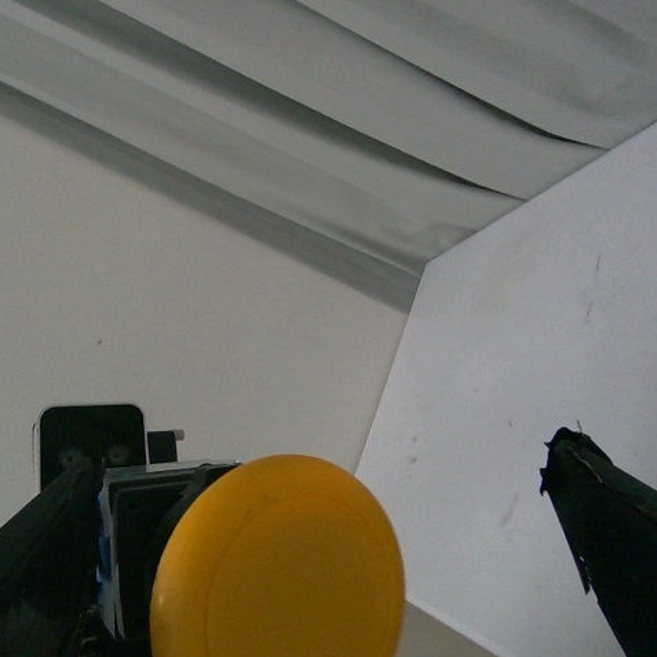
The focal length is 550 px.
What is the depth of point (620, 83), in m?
0.465
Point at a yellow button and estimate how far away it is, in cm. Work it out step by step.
Position in the image: (278, 565)
Endpoints: (161, 557), (401, 557)
Apparent size = 401 − 161 = 240 px
Real size ≈ 3.3 cm
Depth = focal length × real size / apparent size = 550 × 3.3 / 240 = 7.6 cm
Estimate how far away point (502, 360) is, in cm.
57.8
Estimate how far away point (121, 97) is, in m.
0.708
